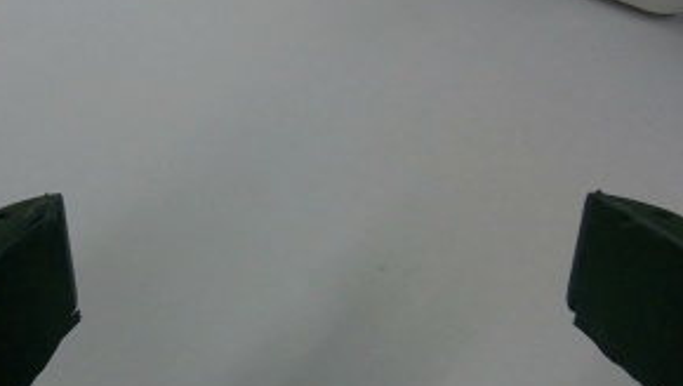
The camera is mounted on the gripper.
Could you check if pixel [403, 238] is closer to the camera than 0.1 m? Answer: No.
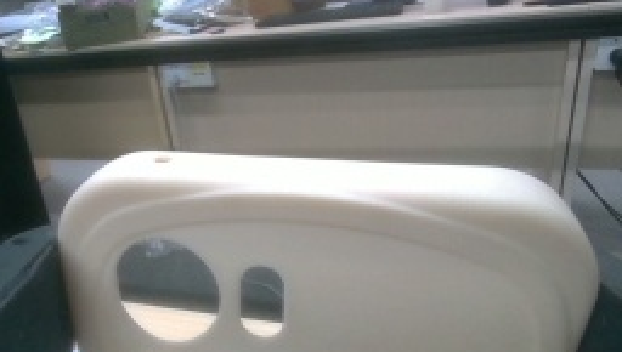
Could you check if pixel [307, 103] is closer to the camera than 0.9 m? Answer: No.
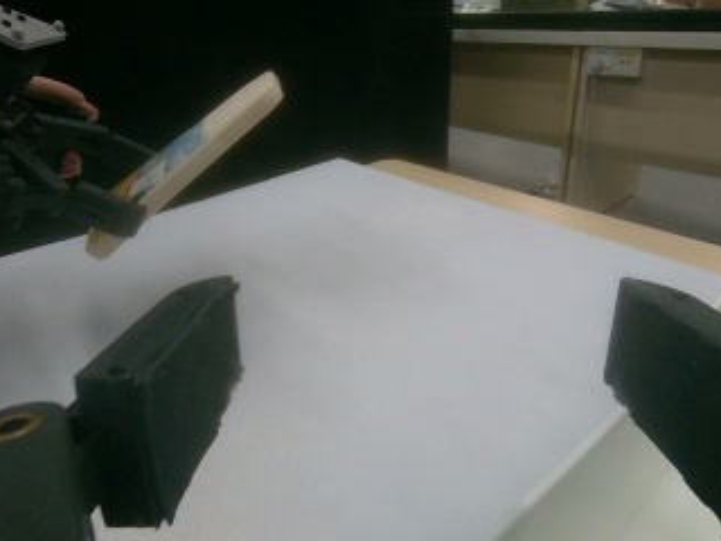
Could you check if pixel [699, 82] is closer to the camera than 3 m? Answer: Yes.
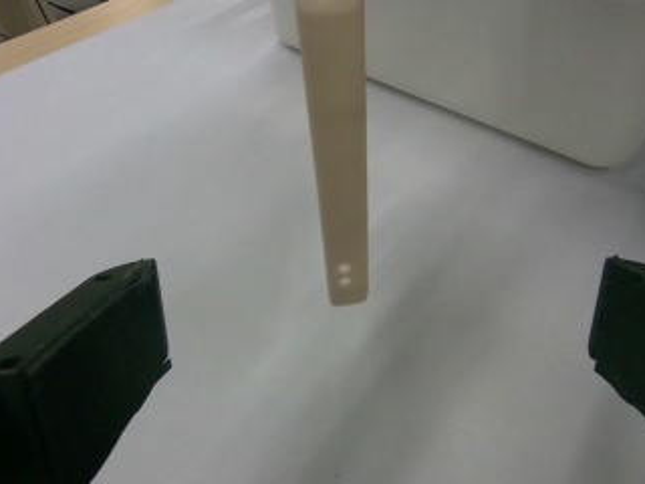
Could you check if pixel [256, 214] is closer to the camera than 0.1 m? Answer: No.
